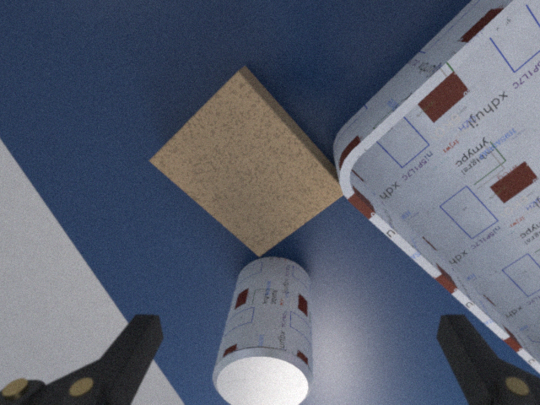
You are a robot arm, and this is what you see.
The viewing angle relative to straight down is 29 degrees.
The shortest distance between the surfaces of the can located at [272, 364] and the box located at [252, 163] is 2 cm.
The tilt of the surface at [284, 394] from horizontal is 0 degrees.
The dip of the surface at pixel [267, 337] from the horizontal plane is 90 degrees.
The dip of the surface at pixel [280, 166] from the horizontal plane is 0 degrees.
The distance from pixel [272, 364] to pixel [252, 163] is 14 cm.
